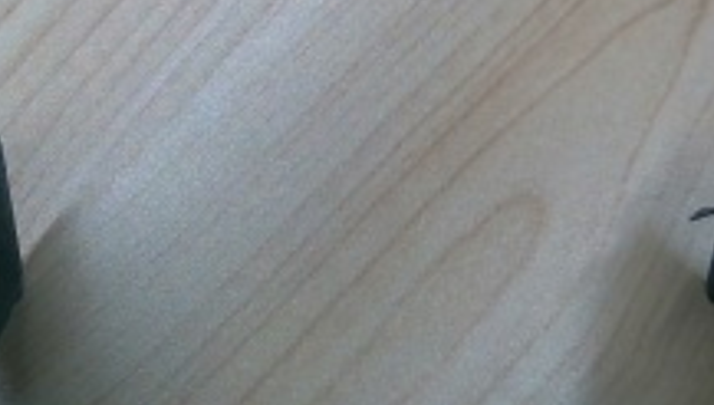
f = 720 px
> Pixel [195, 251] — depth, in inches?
3.8 in.
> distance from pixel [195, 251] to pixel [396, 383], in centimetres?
3.2 cm.
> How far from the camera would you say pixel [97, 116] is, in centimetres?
10.3 cm.
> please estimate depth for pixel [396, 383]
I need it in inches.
3.7 in.
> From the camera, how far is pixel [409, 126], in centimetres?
10.5 cm.
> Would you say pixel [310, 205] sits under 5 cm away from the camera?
Nope.
